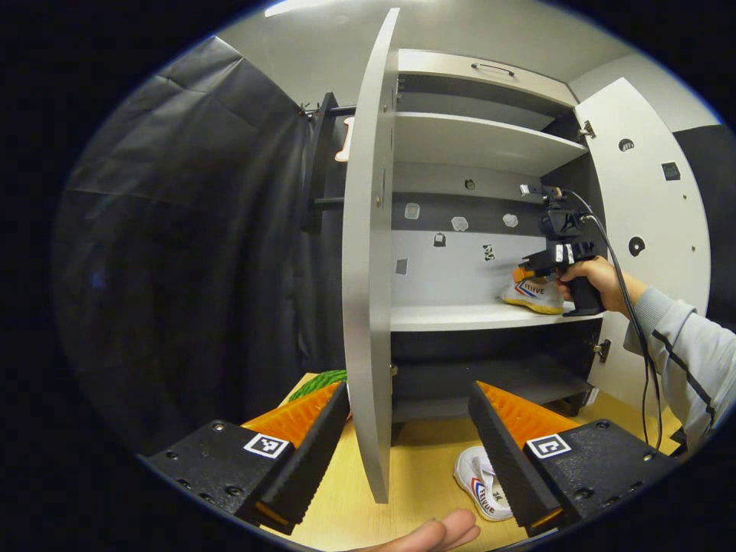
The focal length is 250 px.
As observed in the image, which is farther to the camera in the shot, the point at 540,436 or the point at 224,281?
the point at 224,281

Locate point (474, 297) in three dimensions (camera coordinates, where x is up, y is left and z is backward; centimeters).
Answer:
(-6.6, -29.1, -62.6)

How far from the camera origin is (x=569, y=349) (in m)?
0.417

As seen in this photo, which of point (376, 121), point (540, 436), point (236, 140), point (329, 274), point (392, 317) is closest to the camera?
point (540, 436)

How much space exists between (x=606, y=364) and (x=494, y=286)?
15.50 inches

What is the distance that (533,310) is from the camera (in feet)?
1.314

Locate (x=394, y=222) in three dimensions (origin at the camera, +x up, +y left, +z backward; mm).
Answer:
(163, -68, -640)

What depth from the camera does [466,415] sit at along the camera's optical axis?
1.116ft

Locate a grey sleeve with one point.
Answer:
(694,357)

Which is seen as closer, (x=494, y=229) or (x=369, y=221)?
(x=369, y=221)

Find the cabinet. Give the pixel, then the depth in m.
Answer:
(480, 138), 0.431 m

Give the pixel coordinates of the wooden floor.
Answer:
(417, 468)

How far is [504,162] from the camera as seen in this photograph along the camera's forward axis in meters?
0.518

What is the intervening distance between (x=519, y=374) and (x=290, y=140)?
1.255 m

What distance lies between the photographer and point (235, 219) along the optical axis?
0.671m

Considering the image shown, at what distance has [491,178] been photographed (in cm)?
58.5

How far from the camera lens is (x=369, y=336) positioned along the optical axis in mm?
131

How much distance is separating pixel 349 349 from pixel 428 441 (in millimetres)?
456

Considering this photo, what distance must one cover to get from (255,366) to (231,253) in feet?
1.419

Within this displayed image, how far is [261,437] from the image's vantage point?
0.234 feet
